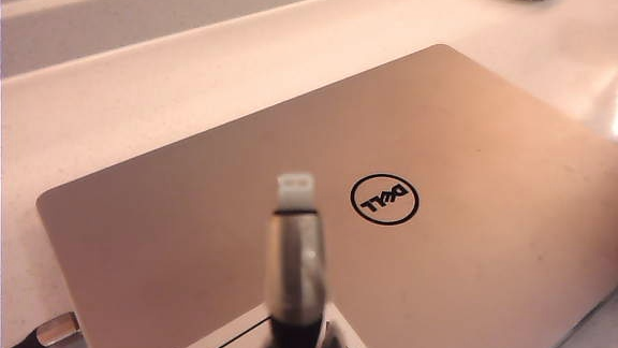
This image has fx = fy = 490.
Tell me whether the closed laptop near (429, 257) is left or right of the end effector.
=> right
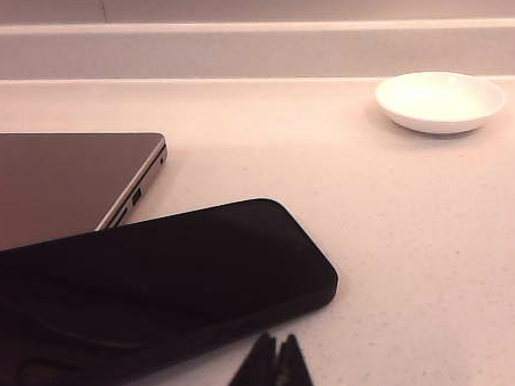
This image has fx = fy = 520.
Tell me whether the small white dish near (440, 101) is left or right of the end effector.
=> right
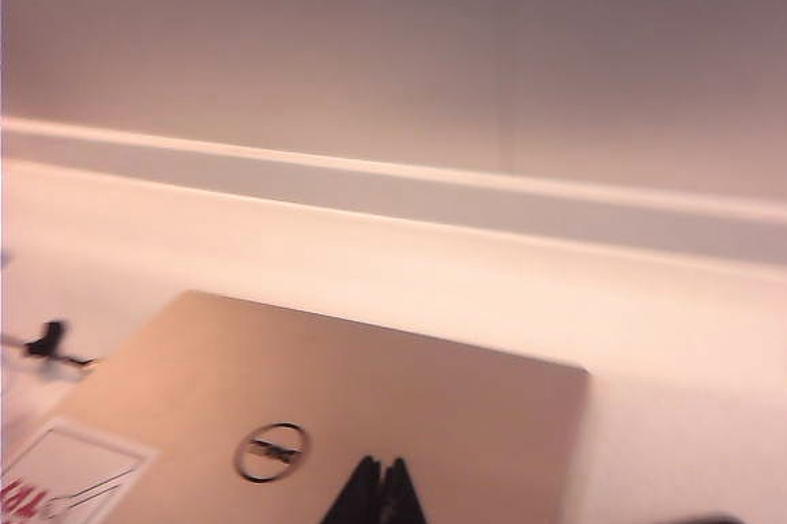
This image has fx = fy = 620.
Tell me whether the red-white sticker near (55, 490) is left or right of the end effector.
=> left
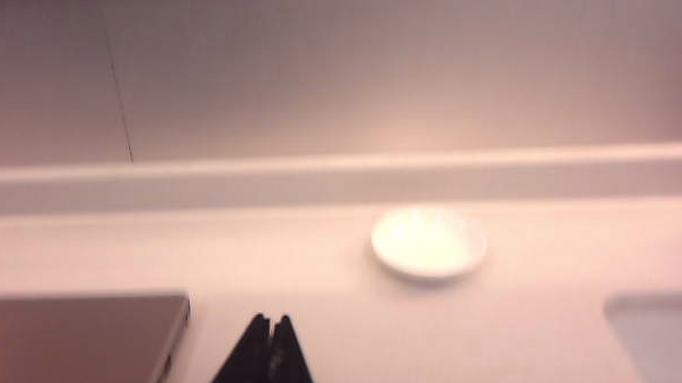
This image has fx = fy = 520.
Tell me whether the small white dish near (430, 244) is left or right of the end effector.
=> right
